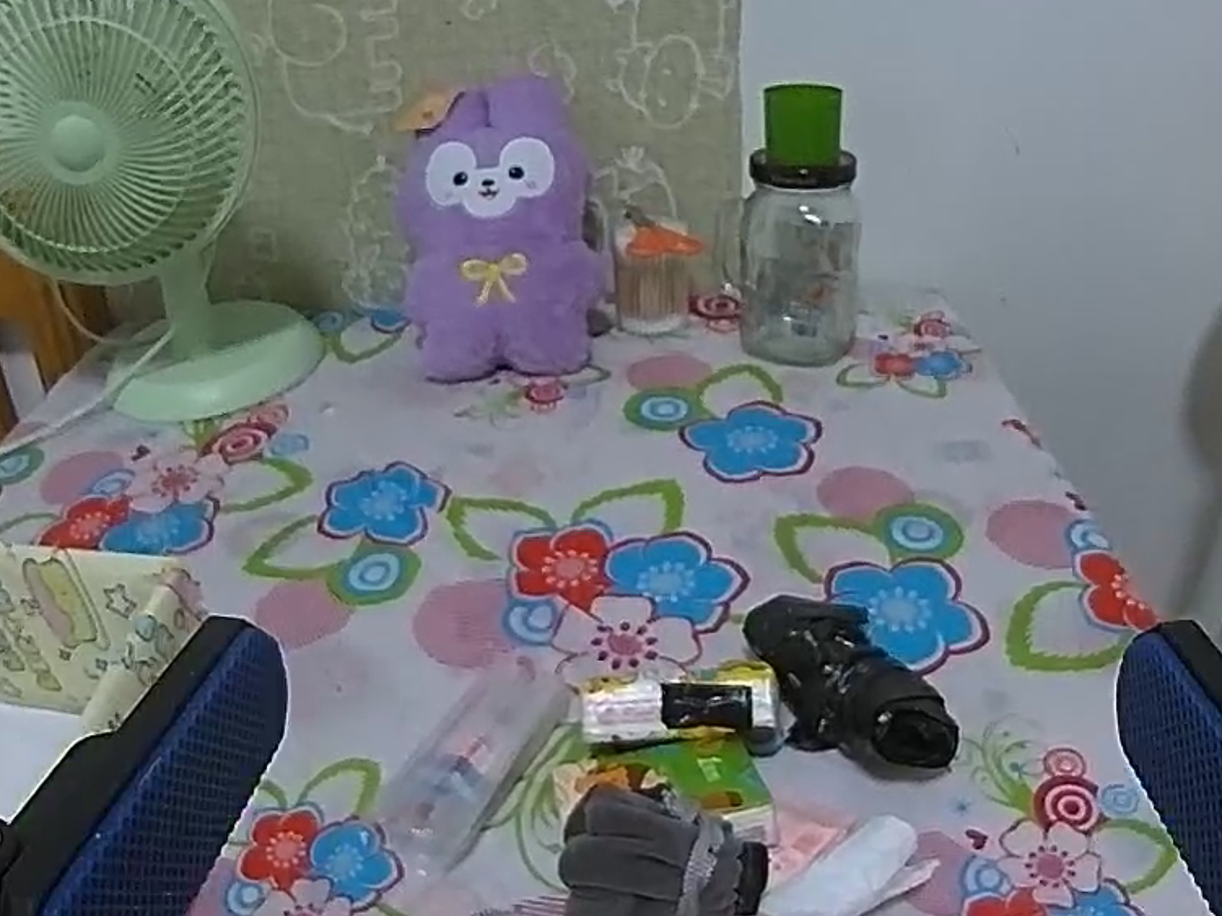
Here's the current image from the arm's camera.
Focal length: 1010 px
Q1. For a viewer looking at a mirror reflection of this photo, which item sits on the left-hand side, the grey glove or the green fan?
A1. The grey glove

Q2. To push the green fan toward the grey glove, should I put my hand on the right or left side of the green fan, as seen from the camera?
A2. Left

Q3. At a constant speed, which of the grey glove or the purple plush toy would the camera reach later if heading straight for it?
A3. The purple plush toy

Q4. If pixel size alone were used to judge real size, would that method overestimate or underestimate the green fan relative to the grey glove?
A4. Underestimate

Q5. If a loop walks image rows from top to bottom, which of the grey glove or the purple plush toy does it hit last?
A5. The grey glove

